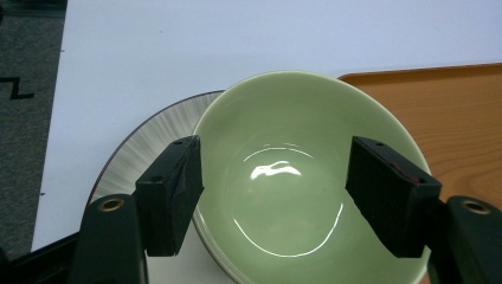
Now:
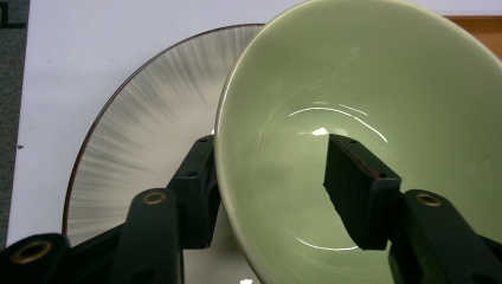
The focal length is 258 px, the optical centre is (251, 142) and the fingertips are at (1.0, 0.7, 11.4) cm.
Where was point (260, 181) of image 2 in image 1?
[228, 208]
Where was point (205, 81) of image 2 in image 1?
[186, 134]
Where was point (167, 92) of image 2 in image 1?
[157, 144]
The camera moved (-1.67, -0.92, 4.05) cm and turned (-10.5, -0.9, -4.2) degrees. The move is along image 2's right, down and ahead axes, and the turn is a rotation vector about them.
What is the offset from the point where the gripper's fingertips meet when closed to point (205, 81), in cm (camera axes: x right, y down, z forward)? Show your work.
In image 1: (186, 134)
Lens distortion: small
With the camera's turn undone = (186, 134) rotated by (10.5, 0.9, 4.2) degrees = (191, 81)
Shift in x = 191 - 205 = -14 px
Pixels from centre = 191 - 251 = -60 px
Depth = (focal length * move right - pixels from centre * move ahead) / shift = (258 * (-1.67) - (-60) * 4.05) / (-14) = (-430.86 - (-243)) / (-14) = -187.86 / (-14) = 13.4 cm
Right of the camera = (x - centre x) * depth / focal length = (205 - 251) * 13.4 / 258 = -2.4 cm
Down from the camera = (y - centre y) * depth / focal length = (81 - 142) * 13.4 / 258 = -3.2 cm
Offset = (right, down, depth) - fingertips = (-2.4, -3.2, 13.4) - (1.0, 0.7, 11.4) = (-3.4, -3.9, 2.0) cm
Is that point where the fingertips would close? no
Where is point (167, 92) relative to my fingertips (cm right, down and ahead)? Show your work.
In image 1: (157, 144)
Lens distortion: small
With the camera's turn undone = (157, 144) rotated by (10.5, 0.9, 4.2) degrees = (162, 90)
Shift in x = 162 - 167 = -5 px, too small to triangulate
Estimated depth ≈ 12.8 cm
Right of the camera = (x - centre x) * depth / focal length = (167 - 251) * 12.8 / 258 = -4.2 cm
Down from the camera = (y - centre y) * depth / focal length = (92 - 142) * 12.8 / 258 = -2.5 cm
Offset = (right, down, depth) - fingertips = (-4.2, -2.5, 12.8) - (1.0, 0.7, 11.4) = (-5.2, -3.2, 1.4) cm
Is that point where the fingertips would close? no
